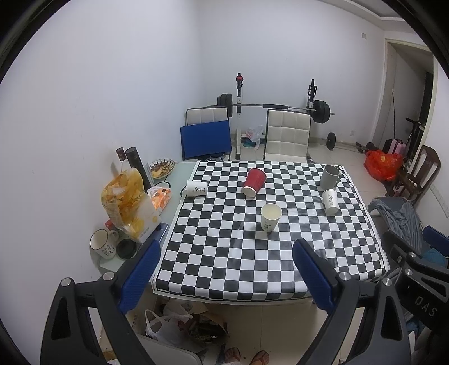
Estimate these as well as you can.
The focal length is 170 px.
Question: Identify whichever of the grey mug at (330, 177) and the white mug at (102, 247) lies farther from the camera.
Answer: The grey mug.

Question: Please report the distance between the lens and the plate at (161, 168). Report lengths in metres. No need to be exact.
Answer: 0.92 m.

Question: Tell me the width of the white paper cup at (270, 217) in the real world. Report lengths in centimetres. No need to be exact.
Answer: 7 cm.

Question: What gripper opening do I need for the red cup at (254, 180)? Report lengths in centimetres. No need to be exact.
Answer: 8 cm.

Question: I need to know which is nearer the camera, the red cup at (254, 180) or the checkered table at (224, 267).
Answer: The checkered table.

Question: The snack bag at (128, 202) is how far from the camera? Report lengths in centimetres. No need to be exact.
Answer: 48 cm.

